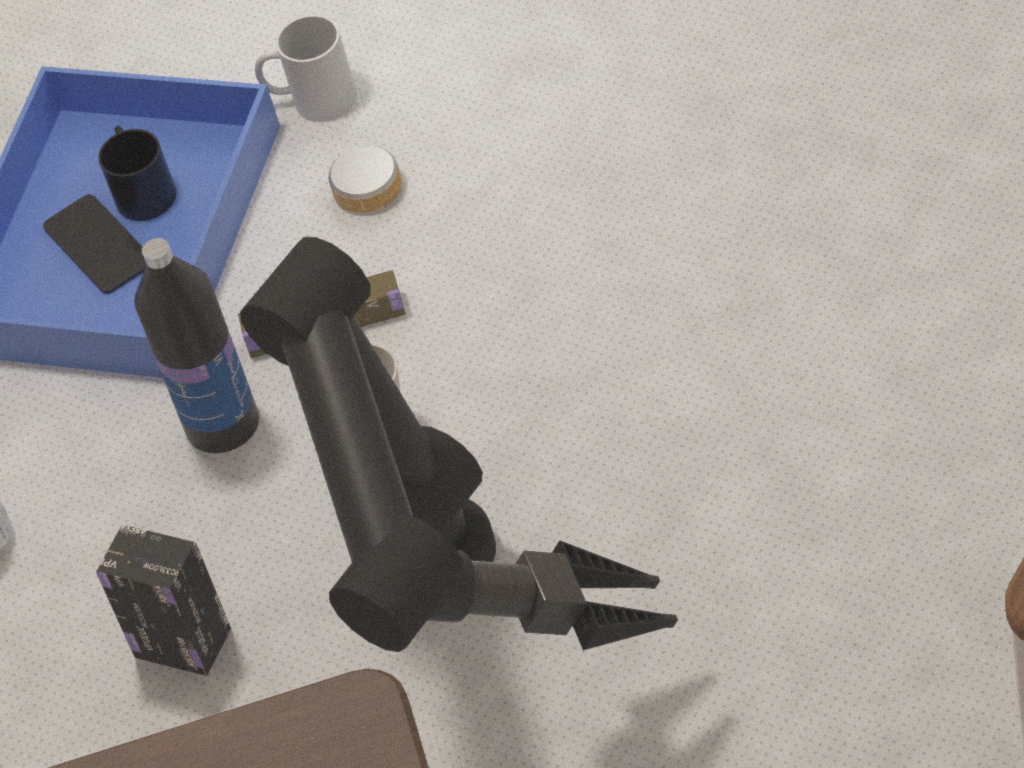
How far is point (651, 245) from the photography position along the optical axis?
13.249 feet

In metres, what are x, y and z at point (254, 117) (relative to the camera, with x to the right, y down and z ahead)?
(-0.311, -0.322, 4.174)

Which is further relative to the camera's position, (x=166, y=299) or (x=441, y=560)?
(x=166, y=299)

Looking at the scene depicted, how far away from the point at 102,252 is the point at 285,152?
0.258 meters

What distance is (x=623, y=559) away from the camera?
3766mm

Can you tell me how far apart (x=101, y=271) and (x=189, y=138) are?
0.753ft

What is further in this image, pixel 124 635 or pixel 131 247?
pixel 131 247

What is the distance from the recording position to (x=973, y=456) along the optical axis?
3.772m

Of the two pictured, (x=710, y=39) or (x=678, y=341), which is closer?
(x=678, y=341)

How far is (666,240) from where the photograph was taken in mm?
4039

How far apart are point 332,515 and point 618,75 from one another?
0.709 metres

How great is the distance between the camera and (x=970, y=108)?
13.407 ft

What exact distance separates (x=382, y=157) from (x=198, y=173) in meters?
0.242

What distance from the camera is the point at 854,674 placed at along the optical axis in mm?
3624

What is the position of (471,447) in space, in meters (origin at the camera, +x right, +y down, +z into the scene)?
(-0.046, 0.072, 3.897)

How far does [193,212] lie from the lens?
419.0 centimetres

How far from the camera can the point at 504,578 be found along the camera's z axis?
3.447 m
